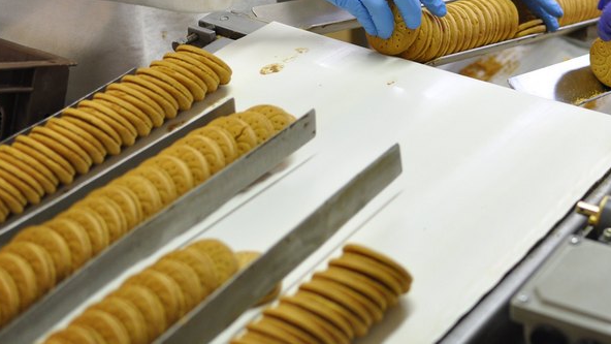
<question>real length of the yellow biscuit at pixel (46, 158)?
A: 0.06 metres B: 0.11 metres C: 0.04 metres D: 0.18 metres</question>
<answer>A: 0.06 metres</answer>
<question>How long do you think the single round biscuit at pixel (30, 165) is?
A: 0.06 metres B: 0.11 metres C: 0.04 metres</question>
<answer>A: 0.06 metres</answer>
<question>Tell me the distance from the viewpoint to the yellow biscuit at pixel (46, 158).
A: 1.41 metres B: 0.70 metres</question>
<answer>A: 1.41 metres</answer>
